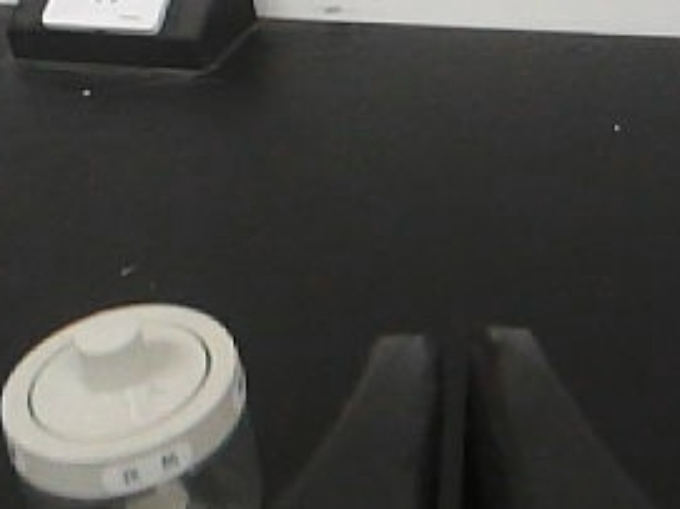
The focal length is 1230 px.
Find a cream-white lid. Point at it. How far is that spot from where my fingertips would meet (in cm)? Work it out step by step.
Where the fingertips would meet: at (453, 421), depth ≈ 12.0 cm
Cream-white lid: at (126, 399), depth ≈ 41.4 cm
Forward = object depth - fingertip depth = 41.4 - 12.0 = 29.4 cm
Right of the fingertips ≈ -10.9 cm
Down from the fingertips ≈ 6.6 cm
Straight-line distance = sqrt(forward^2 + right^2 + down^2) = sqrt(29.4^2 + (-10.9)^2 + 6.6^2) = 32.0 cm
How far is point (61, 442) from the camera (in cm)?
40.1
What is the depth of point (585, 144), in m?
0.715
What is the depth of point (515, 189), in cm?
67.8
